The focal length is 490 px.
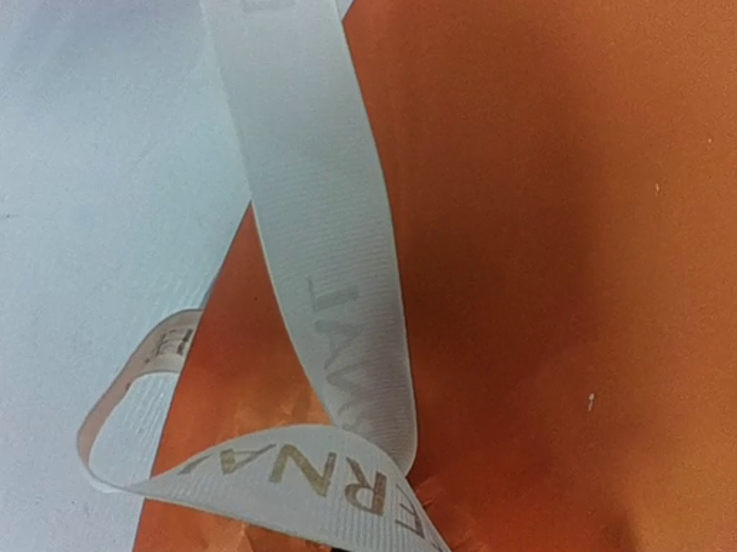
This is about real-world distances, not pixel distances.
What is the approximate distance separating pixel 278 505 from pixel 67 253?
13.3 cm

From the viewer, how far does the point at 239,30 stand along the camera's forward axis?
14.4 centimetres

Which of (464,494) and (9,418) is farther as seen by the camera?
(9,418)

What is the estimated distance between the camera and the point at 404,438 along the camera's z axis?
0.337 ft

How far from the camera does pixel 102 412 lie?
0.490ft

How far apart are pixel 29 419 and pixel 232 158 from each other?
0.13 meters

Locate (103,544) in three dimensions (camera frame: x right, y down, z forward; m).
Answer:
(-0.101, 0.102, 0.151)

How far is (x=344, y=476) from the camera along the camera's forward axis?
71mm

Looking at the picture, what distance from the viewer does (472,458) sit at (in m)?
0.10

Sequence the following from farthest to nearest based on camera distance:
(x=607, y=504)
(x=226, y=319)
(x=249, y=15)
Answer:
(x=249, y=15)
(x=226, y=319)
(x=607, y=504)

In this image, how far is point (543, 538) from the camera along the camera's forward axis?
0.319ft

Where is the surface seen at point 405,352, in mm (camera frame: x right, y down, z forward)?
(8, 17, 106)

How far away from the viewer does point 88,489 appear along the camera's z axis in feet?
0.49

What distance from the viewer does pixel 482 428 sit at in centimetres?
10.2

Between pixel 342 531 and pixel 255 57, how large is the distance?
136 millimetres

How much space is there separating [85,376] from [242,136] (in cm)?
9.8

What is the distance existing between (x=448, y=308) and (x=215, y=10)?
12.5cm

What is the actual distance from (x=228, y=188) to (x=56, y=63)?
3.75 inches

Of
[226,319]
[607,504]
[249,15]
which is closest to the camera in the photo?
[607,504]

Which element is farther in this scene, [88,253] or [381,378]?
[88,253]

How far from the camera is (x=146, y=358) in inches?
5.80

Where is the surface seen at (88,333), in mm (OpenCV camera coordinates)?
(-96, 20, 150)

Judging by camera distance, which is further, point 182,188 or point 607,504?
point 182,188
